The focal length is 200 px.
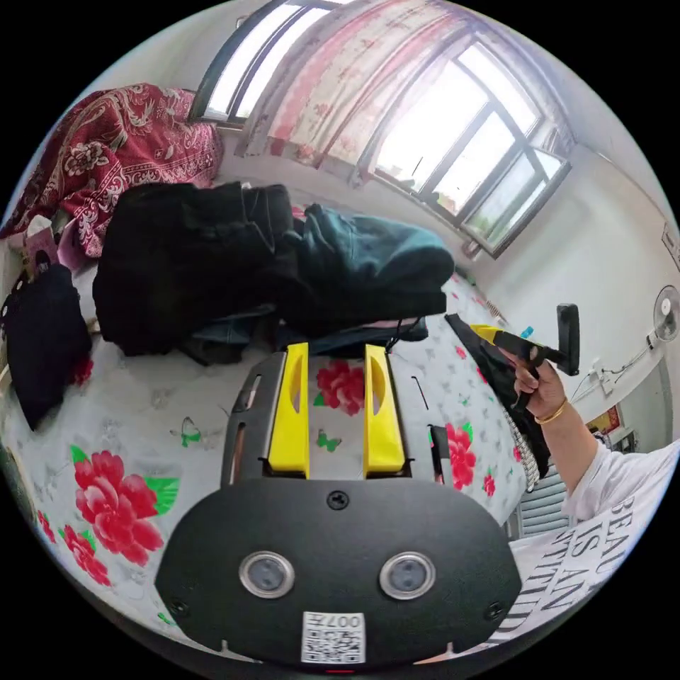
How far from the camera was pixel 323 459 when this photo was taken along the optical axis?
1.022 feet

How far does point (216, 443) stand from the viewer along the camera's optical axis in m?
0.25

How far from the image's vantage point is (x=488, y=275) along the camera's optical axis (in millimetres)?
1621

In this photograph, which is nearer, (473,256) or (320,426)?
(320,426)

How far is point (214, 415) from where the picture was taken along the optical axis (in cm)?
27.6

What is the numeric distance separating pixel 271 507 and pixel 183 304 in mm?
299

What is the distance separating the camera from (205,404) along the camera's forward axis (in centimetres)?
27.8

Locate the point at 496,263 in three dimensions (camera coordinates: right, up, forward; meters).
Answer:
(1.508, 0.817, 1.502)

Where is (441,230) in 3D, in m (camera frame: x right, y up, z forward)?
(0.861, 1.011, 1.441)

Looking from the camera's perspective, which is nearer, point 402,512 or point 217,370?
point 402,512

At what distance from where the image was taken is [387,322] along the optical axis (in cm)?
34.2

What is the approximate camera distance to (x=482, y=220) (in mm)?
1348

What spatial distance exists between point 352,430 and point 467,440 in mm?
370

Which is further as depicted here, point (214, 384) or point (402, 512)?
point (214, 384)

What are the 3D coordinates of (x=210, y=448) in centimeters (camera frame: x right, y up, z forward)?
(-20.4, -15.6, 24.3)

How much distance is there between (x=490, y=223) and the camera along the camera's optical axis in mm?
1300

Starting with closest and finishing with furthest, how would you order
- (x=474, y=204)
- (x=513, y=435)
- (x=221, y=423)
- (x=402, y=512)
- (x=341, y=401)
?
(x=402, y=512)
(x=221, y=423)
(x=341, y=401)
(x=513, y=435)
(x=474, y=204)

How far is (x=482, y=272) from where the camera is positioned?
5.491 ft

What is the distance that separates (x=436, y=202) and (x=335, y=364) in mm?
1802

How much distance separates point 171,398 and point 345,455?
32.2 cm

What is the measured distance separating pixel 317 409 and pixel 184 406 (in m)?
0.24

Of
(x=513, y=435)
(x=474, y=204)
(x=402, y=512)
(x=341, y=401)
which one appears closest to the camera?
(x=402, y=512)

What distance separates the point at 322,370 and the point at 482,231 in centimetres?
199.3
